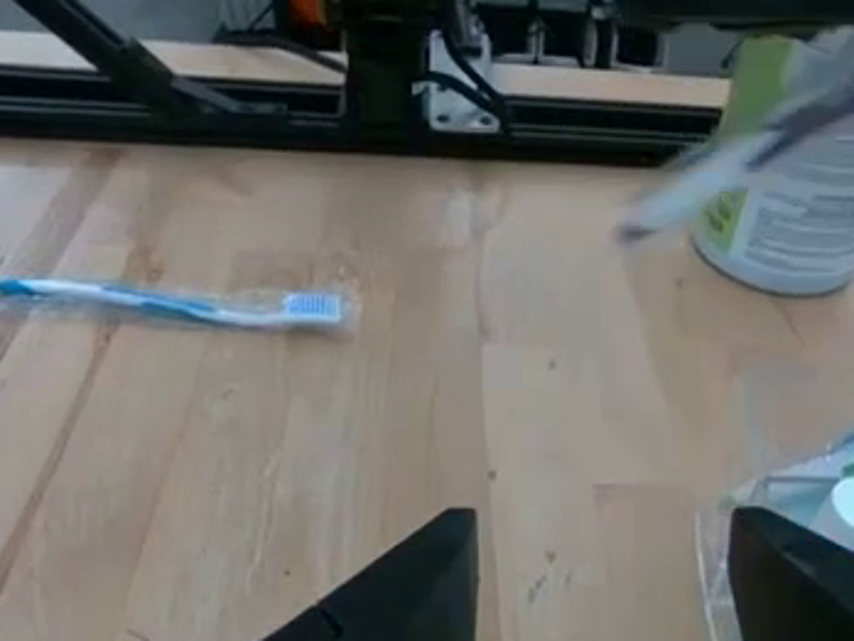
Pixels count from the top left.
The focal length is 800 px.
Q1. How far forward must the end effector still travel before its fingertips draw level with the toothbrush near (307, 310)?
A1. 31.3 centimetres

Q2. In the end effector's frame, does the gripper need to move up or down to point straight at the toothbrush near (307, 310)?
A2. down

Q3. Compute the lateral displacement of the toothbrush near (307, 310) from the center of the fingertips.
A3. 12.6 centimetres left

